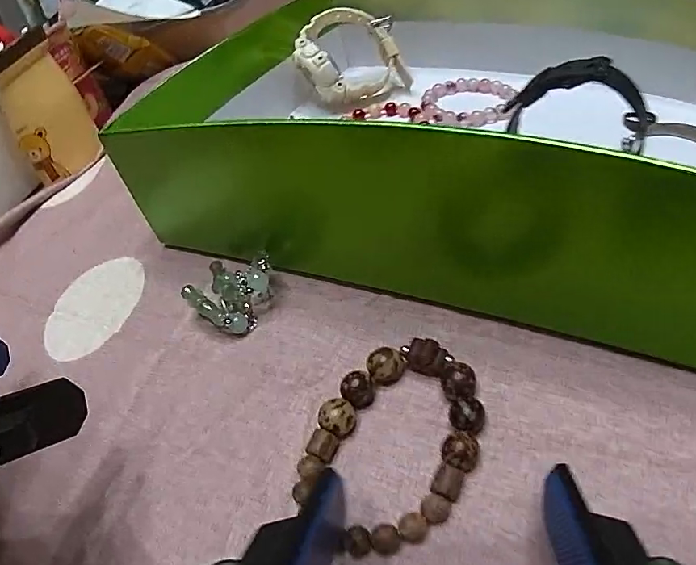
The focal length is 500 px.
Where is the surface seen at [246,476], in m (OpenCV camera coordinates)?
(-0.035, 0.061, 0.151)

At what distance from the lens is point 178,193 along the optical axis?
20.9cm

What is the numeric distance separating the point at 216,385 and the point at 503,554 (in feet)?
0.386

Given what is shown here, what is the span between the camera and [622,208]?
10.6 cm

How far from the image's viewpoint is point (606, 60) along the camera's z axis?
0.493ft

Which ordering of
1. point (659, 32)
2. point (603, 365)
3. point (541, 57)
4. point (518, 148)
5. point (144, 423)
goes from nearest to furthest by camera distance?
point (518, 148), point (603, 365), point (144, 423), point (659, 32), point (541, 57)

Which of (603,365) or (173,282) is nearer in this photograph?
(603,365)

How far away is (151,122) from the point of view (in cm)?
23.1

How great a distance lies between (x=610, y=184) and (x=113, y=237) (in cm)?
27.3

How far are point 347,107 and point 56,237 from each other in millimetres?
221

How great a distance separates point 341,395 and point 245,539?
0.187ft

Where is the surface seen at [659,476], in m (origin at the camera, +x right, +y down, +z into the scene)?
(0.087, 0.054, 0.112)

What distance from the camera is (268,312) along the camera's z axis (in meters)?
0.199

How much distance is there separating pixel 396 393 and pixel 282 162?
0.084 meters

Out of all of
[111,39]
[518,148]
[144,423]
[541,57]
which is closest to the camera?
[518,148]

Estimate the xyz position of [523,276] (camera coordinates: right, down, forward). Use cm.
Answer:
(5.2, -0.2, 14.2)

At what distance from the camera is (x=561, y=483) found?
9.9 cm

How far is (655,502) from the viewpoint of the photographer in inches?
4.25

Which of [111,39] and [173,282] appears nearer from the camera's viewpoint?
[173,282]

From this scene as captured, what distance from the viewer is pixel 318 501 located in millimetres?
104

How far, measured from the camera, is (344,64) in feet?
1.146

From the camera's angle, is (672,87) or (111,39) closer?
(672,87)

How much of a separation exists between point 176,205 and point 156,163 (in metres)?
0.024
